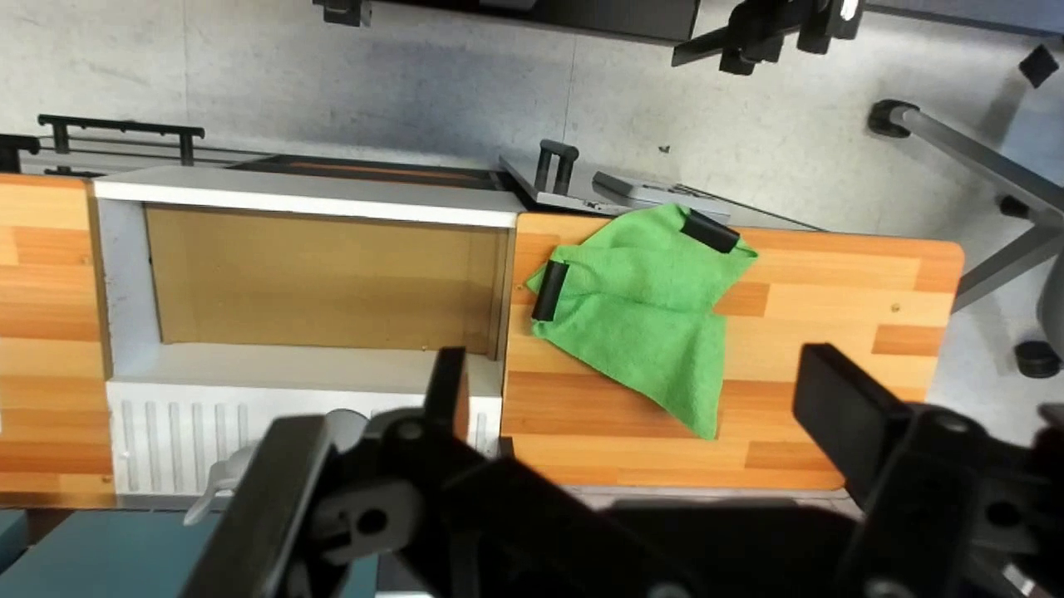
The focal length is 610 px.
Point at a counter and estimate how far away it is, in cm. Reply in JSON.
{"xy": [839, 291], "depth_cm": 53.7}
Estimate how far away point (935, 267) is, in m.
0.539
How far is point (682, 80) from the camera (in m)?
1.045
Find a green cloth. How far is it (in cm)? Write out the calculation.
Location: (641, 306)
Opposite edges: (609, 378), (709, 218)
Size in the image = √((709 - 609)² + (378 - 218)²) = 189 px
Actual size ≈ 15.6 cm
Depth = focal length × actual size / size in the image = 610 × 15.6 / 189 = 50.3 cm
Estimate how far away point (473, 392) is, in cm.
55.2
